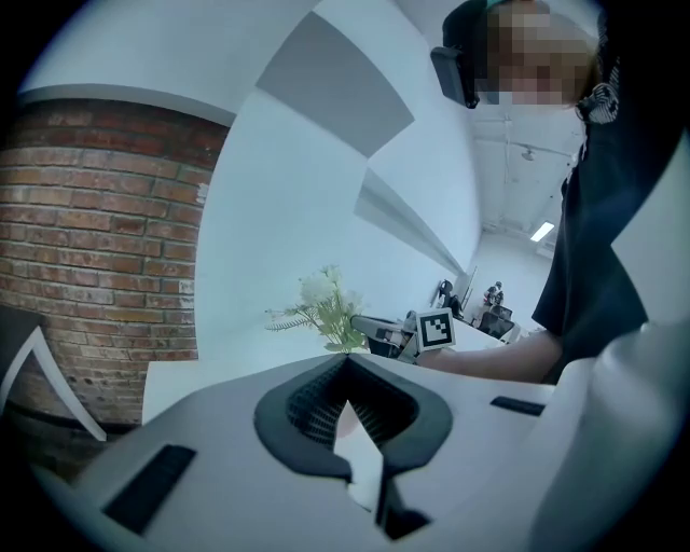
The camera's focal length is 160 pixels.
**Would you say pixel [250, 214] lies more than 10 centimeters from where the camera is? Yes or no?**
Yes.

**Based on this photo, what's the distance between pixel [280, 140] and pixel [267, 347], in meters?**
Approx. 0.58 meters.

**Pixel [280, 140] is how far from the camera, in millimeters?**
Approx. 298 millimeters.

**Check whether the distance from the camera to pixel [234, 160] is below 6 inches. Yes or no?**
No.

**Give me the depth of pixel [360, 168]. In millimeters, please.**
Approx. 467 millimeters.

